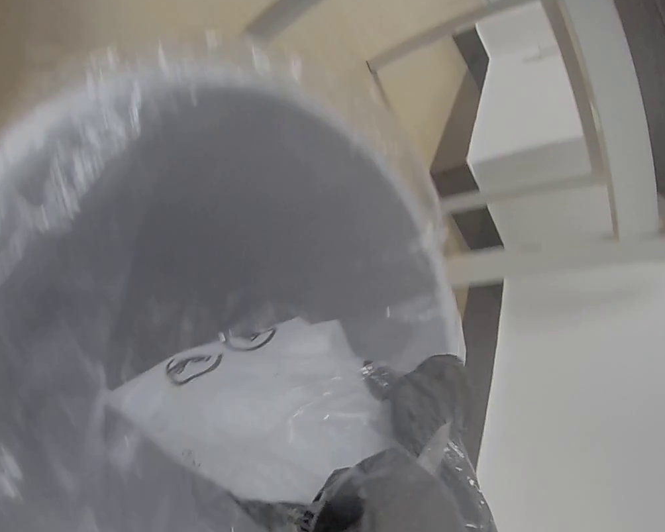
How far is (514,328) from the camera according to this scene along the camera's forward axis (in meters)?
0.695

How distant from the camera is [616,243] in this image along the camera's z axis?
0.252m

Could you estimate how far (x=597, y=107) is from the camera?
22.6cm

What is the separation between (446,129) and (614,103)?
0.717 m

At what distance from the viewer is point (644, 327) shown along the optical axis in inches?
19.68

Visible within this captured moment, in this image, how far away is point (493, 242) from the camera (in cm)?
85.2

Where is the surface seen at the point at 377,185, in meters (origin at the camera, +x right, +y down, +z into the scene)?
(0.024, -0.045, 0.190)

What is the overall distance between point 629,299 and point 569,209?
9.68 inches

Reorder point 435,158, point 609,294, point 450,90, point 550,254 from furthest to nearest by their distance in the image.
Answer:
point 450,90 > point 435,158 > point 609,294 > point 550,254

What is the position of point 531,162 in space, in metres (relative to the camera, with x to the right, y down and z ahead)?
(0.405, -0.235, 0.655)

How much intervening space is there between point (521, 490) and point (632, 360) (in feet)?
1.075

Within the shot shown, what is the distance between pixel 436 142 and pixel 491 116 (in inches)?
6.65

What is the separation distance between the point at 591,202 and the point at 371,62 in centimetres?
55.3

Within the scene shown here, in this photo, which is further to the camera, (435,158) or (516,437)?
(435,158)

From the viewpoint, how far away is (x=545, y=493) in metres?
0.426

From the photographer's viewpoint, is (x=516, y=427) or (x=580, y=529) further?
(x=516, y=427)

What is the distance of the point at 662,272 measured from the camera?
21.45 inches

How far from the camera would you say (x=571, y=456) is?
44.1cm

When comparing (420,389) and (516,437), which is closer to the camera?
(420,389)

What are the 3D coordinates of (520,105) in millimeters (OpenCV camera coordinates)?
(464, -441, 801)

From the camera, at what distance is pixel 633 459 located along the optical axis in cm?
36.8

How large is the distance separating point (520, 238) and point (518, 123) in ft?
0.923

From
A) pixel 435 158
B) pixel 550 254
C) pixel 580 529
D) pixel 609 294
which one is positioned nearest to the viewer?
pixel 550 254
